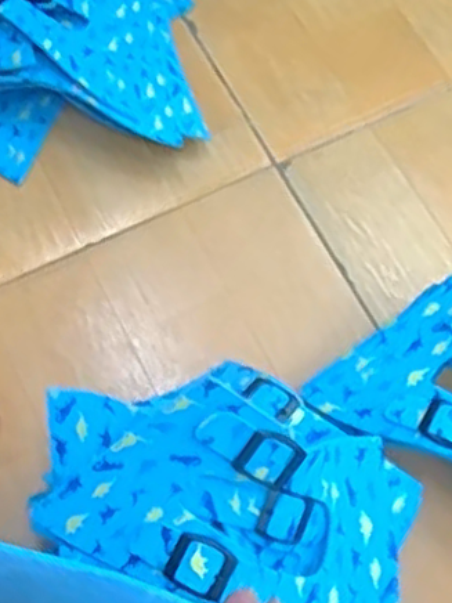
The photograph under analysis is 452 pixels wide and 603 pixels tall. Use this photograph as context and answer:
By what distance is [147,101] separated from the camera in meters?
0.626

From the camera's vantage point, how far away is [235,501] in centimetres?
45.7

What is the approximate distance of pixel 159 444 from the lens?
444 millimetres

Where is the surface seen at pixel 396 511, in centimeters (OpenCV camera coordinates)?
(9.8, 12.1, 50.6)

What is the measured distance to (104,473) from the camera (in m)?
0.448

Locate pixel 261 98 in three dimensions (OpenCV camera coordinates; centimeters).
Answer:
(2.7, -15.9, 67.8)

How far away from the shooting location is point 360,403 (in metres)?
0.553

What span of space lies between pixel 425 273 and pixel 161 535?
293 millimetres

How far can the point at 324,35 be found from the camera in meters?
0.711

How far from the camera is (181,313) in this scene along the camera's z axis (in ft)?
2.004

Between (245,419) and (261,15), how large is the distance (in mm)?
405

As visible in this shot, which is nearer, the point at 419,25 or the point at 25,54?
the point at 25,54

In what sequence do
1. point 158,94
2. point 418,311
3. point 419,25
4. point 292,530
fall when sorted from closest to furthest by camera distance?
point 292,530, point 418,311, point 158,94, point 419,25

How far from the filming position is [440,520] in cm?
59.3

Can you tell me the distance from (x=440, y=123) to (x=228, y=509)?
14.51 inches

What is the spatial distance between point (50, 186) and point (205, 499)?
290 millimetres

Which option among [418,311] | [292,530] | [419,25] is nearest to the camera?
[292,530]

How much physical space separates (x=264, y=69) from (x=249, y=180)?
0.347ft

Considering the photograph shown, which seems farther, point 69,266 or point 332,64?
point 332,64

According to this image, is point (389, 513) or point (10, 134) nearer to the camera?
point (389, 513)

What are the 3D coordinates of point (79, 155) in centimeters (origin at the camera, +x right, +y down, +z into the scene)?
(-11.2, -11.1, 64.8)

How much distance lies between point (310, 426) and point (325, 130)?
263mm

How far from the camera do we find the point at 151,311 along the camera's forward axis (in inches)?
24.01
